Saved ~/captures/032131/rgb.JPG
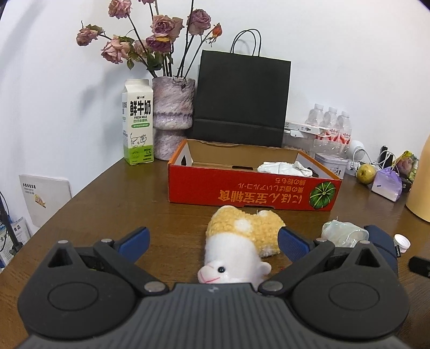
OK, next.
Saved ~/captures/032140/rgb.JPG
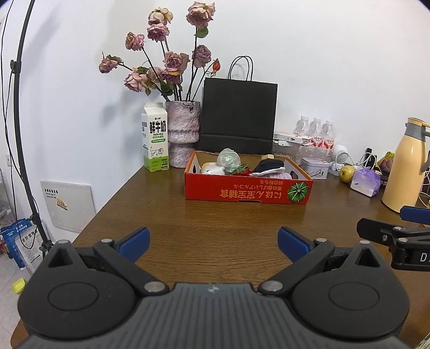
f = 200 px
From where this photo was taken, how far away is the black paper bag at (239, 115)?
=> Around 654 mm.
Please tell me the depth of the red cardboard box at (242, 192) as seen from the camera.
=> Depth: 485 mm.
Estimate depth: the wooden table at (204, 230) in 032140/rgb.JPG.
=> About 384 mm.
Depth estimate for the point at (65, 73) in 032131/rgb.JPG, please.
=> I'd say 551 mm.
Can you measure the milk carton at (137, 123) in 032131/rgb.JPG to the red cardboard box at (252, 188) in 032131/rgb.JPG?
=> I get 344 mm.
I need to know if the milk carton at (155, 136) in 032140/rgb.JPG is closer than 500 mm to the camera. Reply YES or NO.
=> NO
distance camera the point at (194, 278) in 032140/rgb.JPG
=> It's roughly 269 mm from the lens.
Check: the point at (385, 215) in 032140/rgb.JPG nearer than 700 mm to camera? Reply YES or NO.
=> YES
